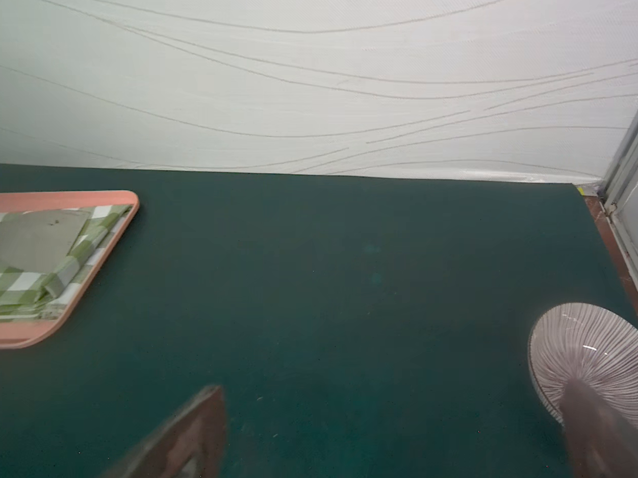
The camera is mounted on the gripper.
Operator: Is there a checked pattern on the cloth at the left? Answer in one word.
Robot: Yes
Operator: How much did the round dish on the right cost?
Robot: The photo can't tell me what the dish cost.
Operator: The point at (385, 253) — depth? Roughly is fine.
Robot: 457 mm
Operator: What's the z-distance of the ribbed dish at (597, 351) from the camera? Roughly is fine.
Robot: 300 mm
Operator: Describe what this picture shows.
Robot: A dark green surface in front of a white backdrop with curved lines holds a pink tray with a green and white checked cloth on the left and a round striped dish on the right, with blurry gripper fingers at the bottom edge.
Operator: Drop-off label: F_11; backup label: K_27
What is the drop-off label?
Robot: The drop-off label is F_11.
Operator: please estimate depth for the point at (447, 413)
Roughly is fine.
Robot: 327 mm
